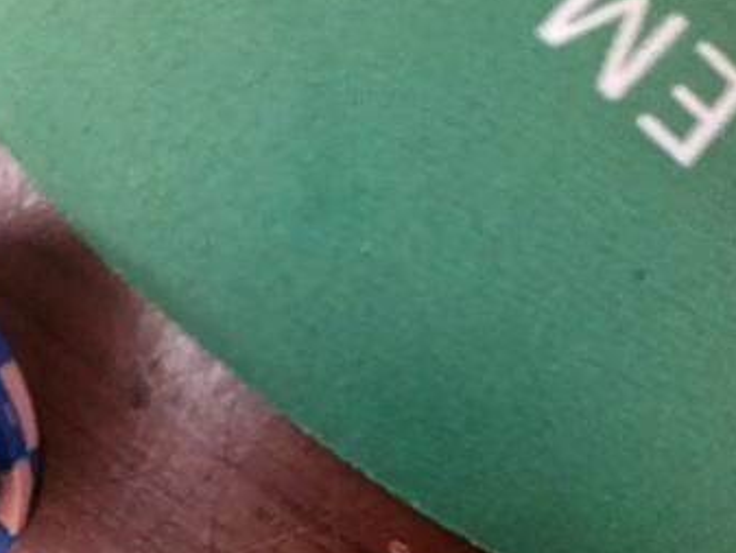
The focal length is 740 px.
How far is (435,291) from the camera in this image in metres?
0.068

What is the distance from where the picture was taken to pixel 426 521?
77 mm

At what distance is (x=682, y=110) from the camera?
6.2cm

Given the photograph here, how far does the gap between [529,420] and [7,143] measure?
0.197 feet

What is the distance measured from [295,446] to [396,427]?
0.46 inches

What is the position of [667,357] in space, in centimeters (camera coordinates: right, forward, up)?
(2.9, 6.7, -0.7)

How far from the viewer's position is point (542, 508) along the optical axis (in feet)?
0.237

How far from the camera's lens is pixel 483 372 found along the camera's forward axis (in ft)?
0.229

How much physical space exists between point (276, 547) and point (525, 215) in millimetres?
46

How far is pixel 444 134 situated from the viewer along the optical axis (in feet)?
0.213

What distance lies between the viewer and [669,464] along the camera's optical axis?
0.070 m

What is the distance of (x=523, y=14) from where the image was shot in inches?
2.43

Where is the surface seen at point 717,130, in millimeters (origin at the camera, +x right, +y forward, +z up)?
(31, 62, 14)

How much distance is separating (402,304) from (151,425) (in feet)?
0.103

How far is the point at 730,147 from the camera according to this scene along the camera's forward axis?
62 millimetres

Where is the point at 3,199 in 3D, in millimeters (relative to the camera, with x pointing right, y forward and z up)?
(-39, 74, 9)

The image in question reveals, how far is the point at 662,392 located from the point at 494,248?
0.022m

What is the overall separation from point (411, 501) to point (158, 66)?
5.0 cm
